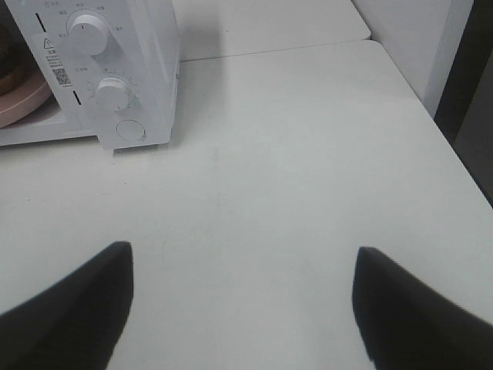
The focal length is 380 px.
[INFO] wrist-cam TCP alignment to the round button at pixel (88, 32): 152 mm to the left, 63 mm up
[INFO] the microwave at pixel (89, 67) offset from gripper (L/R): 167 mm to the left
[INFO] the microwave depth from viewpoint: 432 mm
